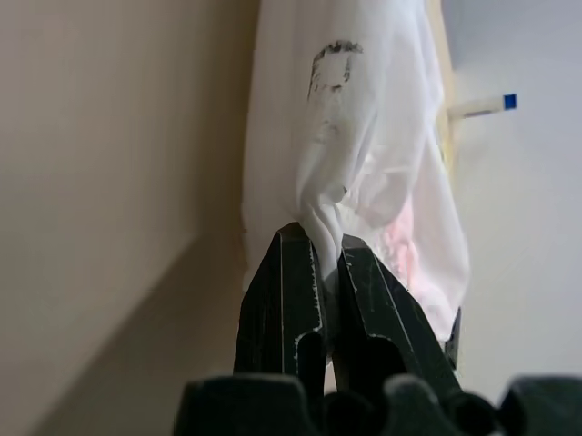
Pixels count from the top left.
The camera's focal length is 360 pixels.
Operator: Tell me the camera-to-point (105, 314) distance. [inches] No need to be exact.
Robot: 3 inches
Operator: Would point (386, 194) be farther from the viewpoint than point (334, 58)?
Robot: Yep
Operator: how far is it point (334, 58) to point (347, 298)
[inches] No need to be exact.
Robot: 2 inches
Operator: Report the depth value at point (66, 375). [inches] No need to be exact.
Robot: 3 inches
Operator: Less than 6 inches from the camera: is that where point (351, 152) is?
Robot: Yep
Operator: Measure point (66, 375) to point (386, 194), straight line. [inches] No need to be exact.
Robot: 4 inches
